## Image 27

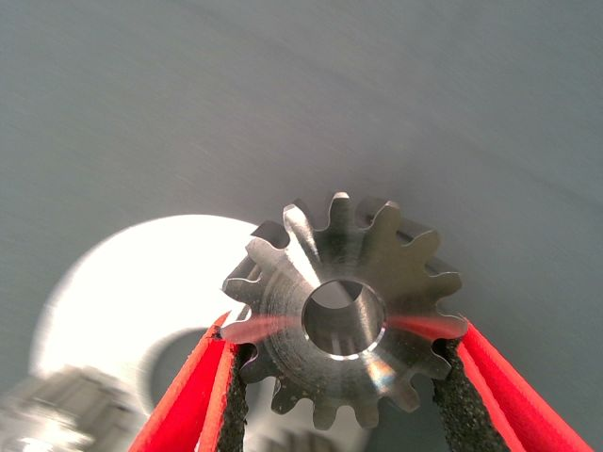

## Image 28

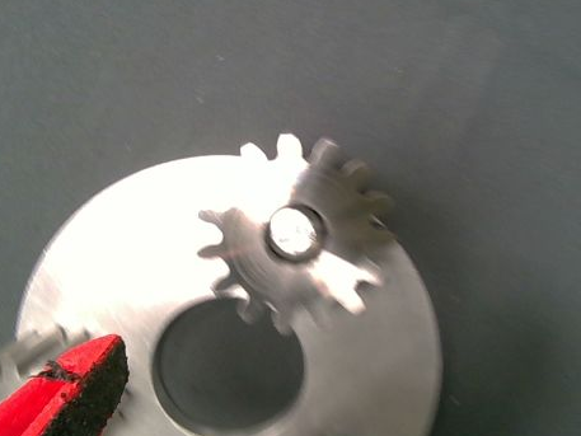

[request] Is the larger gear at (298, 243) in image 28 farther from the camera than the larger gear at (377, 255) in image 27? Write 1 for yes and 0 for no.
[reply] 1
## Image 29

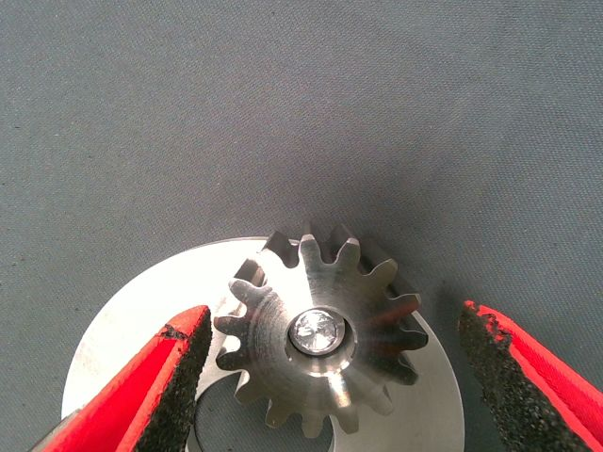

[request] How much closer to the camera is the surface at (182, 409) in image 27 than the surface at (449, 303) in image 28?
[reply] 9.6 centimetres.
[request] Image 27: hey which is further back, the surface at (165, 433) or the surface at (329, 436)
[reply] The surface at (329, 436).
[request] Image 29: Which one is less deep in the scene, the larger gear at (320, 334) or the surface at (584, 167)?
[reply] The larger gear at (320, 334).
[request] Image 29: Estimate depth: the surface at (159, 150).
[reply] ~11.7 centimetres.
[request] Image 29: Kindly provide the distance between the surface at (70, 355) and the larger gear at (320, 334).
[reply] ~9.5 centimetres.
